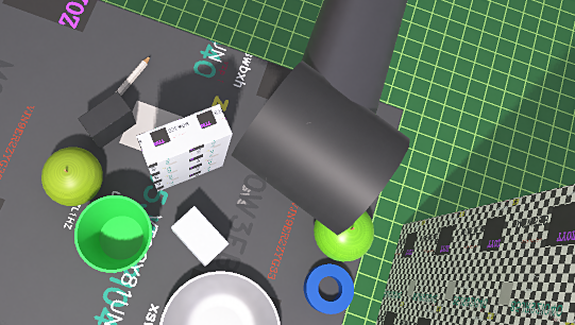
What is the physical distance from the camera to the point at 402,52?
1.758 m

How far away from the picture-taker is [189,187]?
76.2 centimetres

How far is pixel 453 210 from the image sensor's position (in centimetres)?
168.6

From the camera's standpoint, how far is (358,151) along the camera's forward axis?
0.421m

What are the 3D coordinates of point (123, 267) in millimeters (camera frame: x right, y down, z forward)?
(-191, 122, 653)

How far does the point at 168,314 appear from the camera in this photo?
0.701 meters

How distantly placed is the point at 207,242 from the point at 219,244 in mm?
15

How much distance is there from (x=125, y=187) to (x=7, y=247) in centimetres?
16.7

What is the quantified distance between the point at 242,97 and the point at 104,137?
7.89 inches

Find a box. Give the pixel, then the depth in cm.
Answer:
(199, 236), 69.1 cm

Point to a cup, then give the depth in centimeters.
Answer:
[113, 234], 72.9 centimeters

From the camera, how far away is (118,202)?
0.677 metres

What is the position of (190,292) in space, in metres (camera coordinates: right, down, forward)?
(-0.123, 0.165, 0.718)

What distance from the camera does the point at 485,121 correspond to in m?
1.758

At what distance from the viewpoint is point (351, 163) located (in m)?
0.418

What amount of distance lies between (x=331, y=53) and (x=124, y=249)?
413 millimetres
